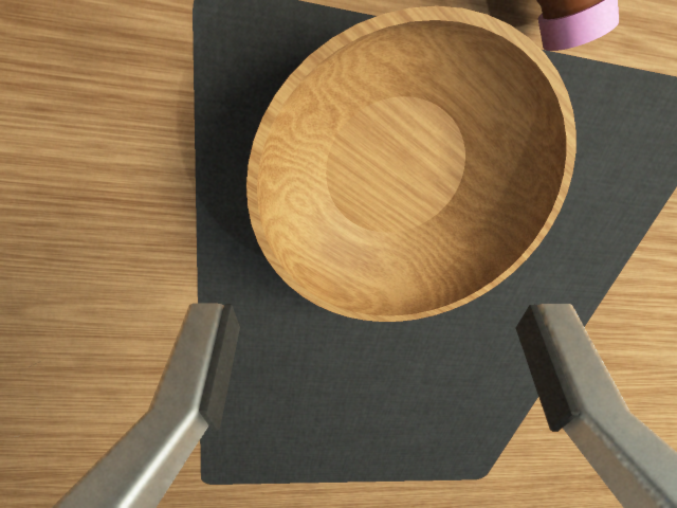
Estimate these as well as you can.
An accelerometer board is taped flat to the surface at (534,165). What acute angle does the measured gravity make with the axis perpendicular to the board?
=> 52 degrees.
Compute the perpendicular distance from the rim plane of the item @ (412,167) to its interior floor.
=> 3.8 cm.
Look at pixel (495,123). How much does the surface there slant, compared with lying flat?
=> 35 degrees.
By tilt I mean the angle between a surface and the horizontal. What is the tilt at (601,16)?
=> 5 degrees.
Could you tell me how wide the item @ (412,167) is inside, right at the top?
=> 15.3 cm.
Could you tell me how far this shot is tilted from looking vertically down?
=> 33 degrees.
